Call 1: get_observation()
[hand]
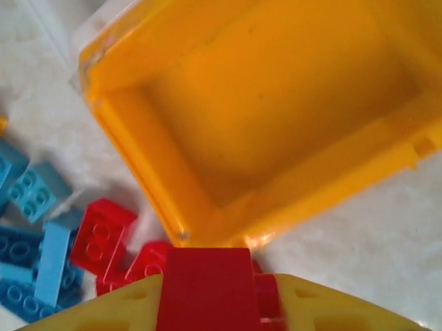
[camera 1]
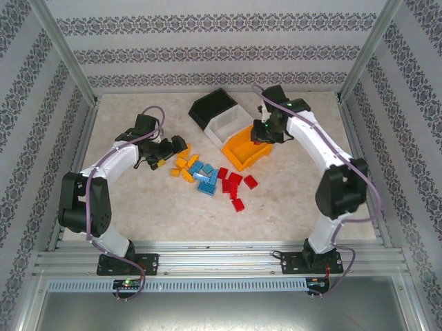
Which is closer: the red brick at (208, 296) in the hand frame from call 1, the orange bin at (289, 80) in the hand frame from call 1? The red brick.
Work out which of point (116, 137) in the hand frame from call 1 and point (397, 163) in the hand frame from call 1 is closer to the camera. Point (397, 163) in the hand frame from call 1.
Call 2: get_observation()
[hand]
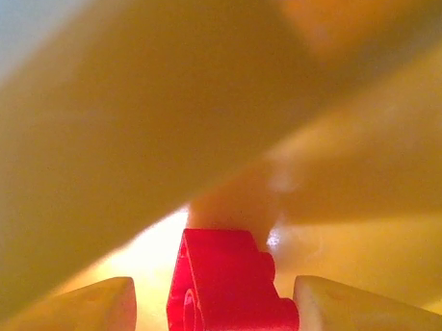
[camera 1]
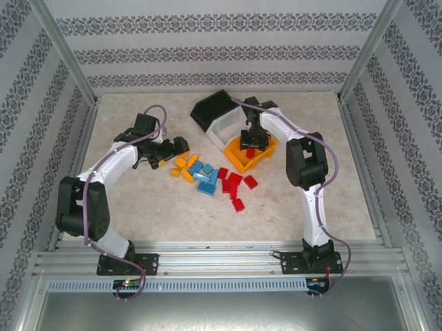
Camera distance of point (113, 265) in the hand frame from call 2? 11.8 centimeters.
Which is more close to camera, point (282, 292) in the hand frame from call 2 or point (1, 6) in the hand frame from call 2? Point (1, 6) in the hand frame from call 2.
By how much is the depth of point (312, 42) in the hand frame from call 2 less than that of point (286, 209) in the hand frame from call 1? 8.2 centimeters.
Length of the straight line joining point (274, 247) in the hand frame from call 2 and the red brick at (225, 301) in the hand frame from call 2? 3.0 centimeters.
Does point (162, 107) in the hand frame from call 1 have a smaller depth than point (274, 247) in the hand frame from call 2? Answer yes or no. No.
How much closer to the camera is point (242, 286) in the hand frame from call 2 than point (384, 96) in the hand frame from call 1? 12.6 centimeters.
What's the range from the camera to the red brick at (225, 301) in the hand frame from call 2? 8.7 centimeters.
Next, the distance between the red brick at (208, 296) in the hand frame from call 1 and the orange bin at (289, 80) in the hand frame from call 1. 17.6 centimeters.
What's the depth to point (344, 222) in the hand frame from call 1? 23.9 centimeters.
